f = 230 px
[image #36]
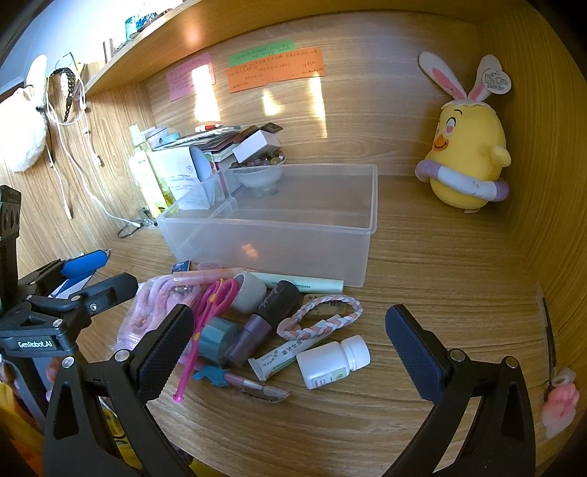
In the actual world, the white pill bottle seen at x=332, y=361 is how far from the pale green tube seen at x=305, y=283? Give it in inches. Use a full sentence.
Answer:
Between the white pill bottle seen at x=332, y=361 and the pale green tube seen at x=305, y=283, the distance is 4 in.
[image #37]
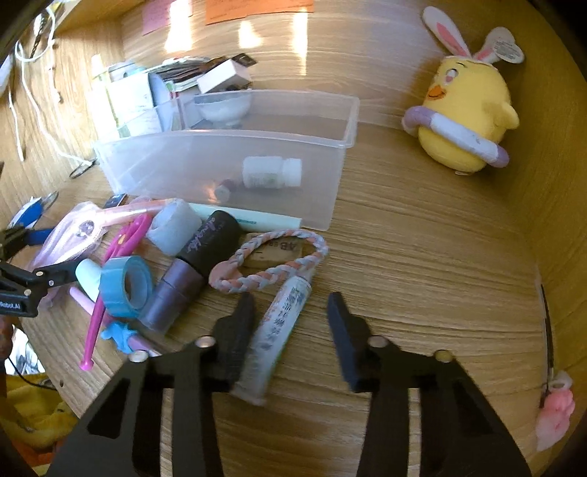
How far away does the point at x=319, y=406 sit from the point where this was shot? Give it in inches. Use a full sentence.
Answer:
The estimated depth of the point at x=319, y=406 from the camera is 4 in.
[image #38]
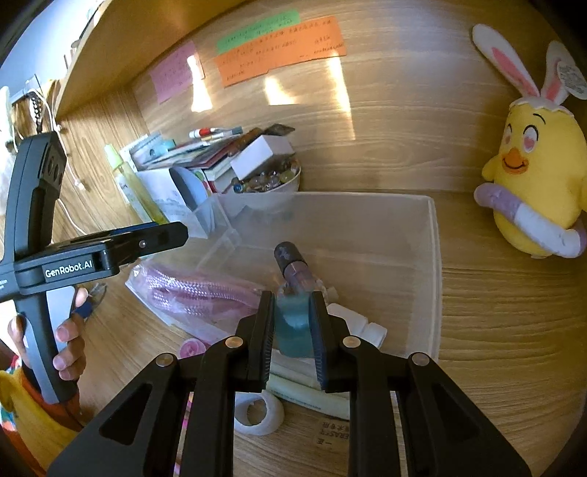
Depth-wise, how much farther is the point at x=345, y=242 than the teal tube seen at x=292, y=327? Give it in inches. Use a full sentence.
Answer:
Along the optical axis, the point at x=345, y=242 is offset behind the teal tube seen at x=292, y=327 by 5 in.
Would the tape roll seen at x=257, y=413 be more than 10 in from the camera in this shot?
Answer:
no
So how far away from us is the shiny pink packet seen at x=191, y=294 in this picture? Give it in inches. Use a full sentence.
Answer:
The shiny pink packet seen at x=191, y=294 sits 5 in from the camera.
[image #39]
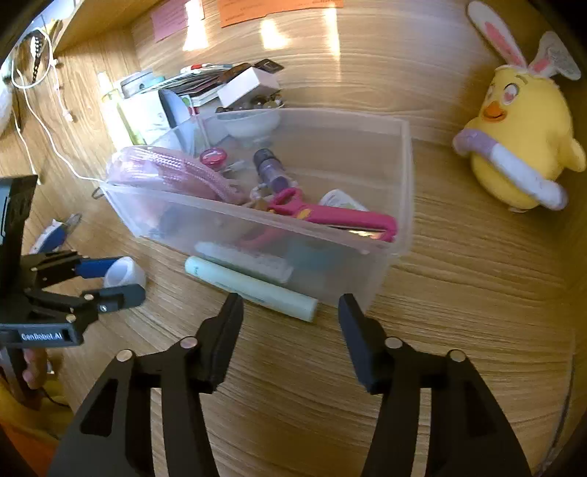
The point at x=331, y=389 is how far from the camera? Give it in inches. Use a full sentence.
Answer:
The camera's distance to the point at x=331, y=389 comes out to 4 in.
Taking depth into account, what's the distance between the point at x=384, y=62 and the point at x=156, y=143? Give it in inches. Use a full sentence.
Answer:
The point at x=156, y=143 lies at a distance from the point at x=384, y=62 of about 13 in.
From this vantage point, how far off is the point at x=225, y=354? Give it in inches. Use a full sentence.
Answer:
Looking through the camera, the point at x=225, y=354 is about 3 in away.
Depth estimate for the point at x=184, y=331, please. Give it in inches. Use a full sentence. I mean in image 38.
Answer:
The camera's distance to the point at x=184, y=331 comes out to 9 in.
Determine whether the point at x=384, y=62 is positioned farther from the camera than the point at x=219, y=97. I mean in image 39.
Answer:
no
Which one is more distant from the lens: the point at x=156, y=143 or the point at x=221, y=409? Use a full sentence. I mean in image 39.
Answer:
Seen from the camera, of the point at x=156, y=143 and the point at x=221, y=409 the further one is the point at x=156, y=143.
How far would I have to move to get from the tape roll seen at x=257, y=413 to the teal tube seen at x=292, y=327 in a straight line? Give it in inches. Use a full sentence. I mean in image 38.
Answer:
The actual distance between the tape roll seen at x=257, y=413 and the teal tube seen at x=292, y=327 is close to 4 in.
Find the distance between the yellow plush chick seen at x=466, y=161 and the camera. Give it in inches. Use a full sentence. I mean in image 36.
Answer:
The depth of the yellow plush chick seen at x=466, y=161 is 9 in.
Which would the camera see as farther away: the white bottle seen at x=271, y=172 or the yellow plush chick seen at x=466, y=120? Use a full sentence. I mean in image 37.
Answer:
Depth comparison of the white bottle seen at x=271, y=172 and the yellow plush chick seen at x=466, y=120: the farther is the yellow plush chick.
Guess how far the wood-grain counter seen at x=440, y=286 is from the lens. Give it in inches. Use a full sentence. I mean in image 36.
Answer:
The depth at the wood-grain counter seen at x=440, y=286 is 8 in.
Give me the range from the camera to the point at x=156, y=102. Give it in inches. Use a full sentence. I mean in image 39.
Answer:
The point at x=156, y=102 sits 9 in from the camera.
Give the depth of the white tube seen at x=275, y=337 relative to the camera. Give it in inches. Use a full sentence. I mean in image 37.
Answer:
The depth of the white tube seen at x=275, y=337 is 4 in.
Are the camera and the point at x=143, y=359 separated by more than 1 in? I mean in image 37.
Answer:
yes
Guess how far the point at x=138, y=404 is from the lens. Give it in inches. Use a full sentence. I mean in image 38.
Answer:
The z-distance from the camera to the point at x=138, y=404 is 2 in.
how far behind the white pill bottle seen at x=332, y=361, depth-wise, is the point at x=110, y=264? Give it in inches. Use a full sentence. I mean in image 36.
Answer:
How much farther the point at x=110, y=264 is than the white pill bottle seen at x=332, y=361 from the camera: 8 in.
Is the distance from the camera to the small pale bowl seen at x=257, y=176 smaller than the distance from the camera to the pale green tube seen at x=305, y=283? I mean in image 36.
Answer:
no
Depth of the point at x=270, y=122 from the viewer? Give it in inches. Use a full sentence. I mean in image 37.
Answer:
The point at x=270, y=122 has a depth from the camera of 10 in.
